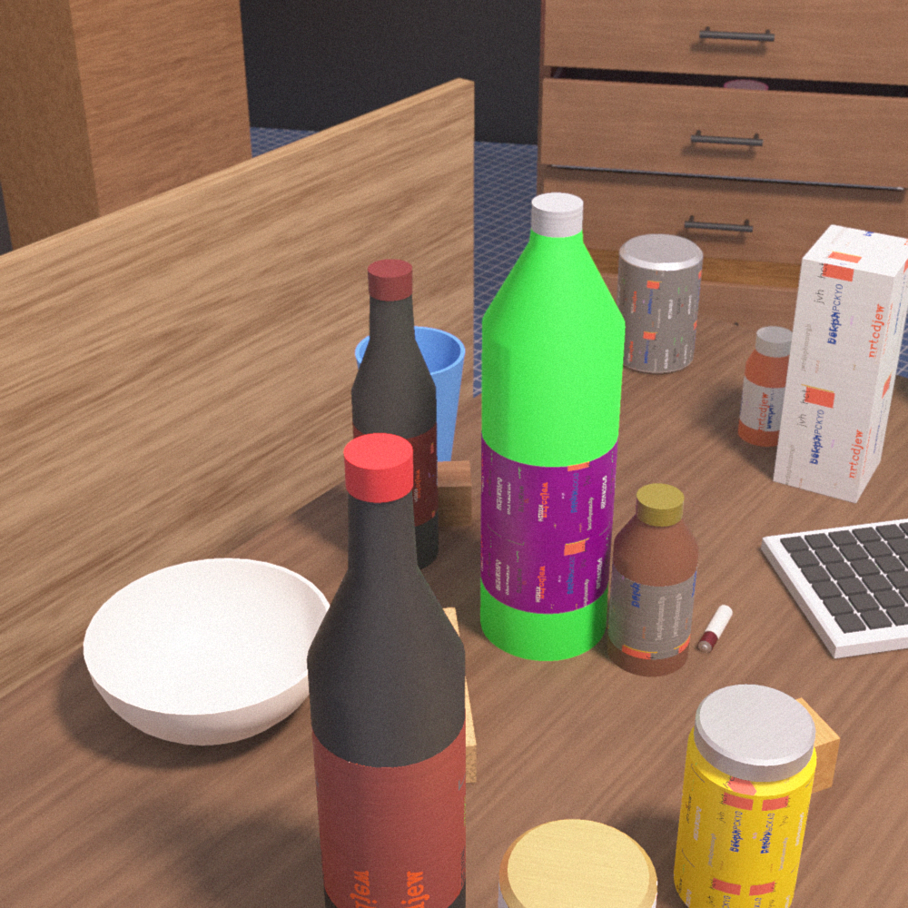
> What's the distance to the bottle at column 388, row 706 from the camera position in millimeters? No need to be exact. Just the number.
655
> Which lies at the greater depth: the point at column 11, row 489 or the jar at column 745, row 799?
point at column 11, row 489
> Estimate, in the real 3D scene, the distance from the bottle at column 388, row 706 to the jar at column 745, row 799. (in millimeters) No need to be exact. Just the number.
198
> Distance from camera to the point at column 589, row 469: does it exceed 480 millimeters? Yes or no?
yes
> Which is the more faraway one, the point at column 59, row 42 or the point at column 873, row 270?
point at column 59, row 42
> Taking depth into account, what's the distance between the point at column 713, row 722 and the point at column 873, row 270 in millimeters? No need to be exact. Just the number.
438
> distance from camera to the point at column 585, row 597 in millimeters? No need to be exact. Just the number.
952
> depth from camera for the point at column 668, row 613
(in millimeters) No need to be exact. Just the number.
930
